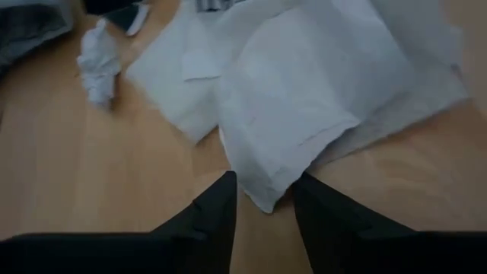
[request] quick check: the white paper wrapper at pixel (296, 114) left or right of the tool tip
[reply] From what I can see, right.
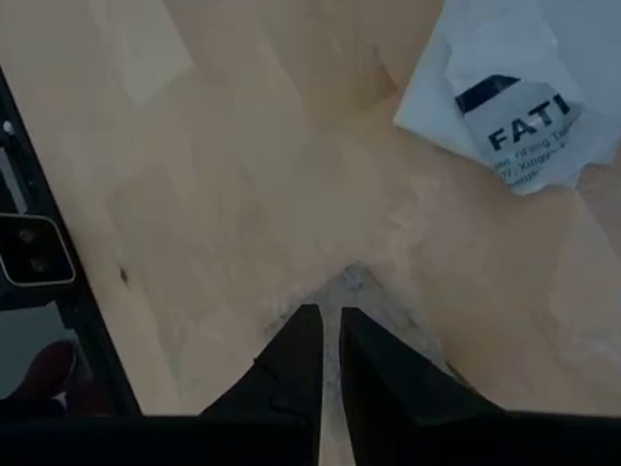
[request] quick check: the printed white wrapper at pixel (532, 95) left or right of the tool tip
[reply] From what I can see, right.
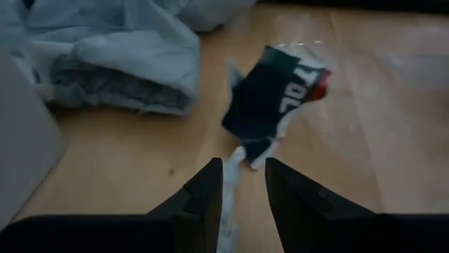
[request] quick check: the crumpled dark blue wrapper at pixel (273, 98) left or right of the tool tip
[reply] From what I can see, right.
